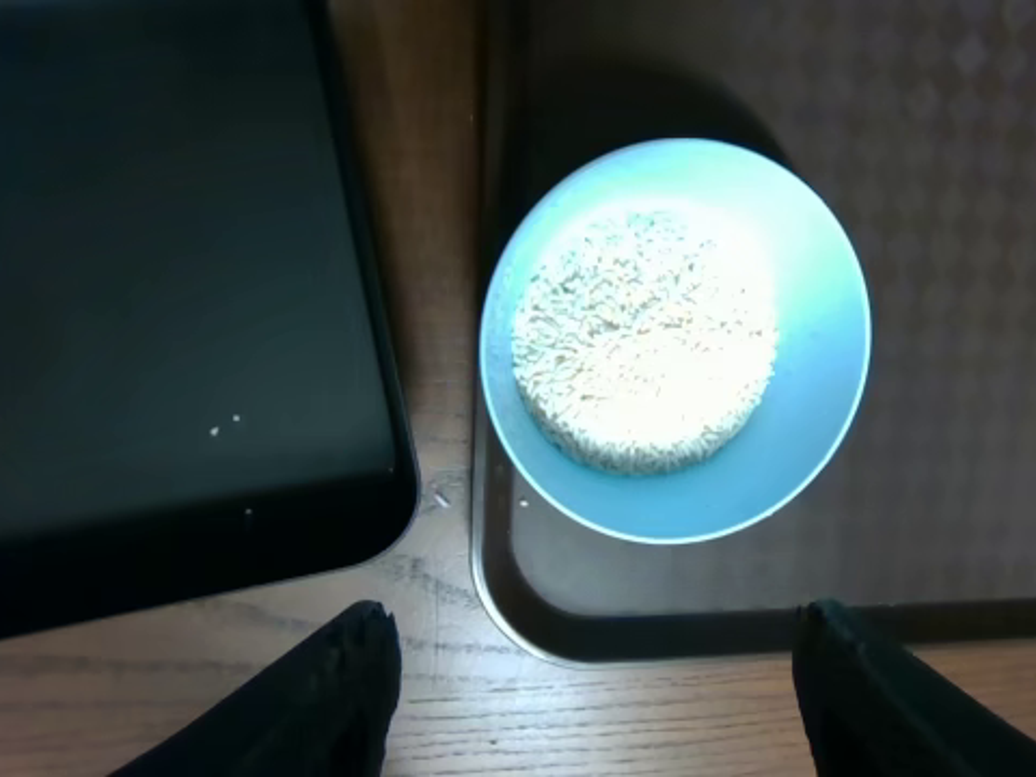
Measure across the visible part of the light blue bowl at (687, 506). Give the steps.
Physical size ≈ 12.2 cm
Opposite edges: (674, 141), (674, 542)
Apparent size = 542 - 141 = 401 px
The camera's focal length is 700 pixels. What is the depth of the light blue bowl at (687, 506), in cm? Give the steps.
Depth = focal length × physical size / apparent size = 700 × 12.2 / 401 = 21.3 cm
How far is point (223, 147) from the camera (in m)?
0.219
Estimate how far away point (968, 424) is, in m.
0.287
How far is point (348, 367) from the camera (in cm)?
23.7
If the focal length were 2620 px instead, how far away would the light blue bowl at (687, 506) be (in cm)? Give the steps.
Depth = focal length × physical size / apparent size = 2620 × 12.2 / 401 = 79.7 cm
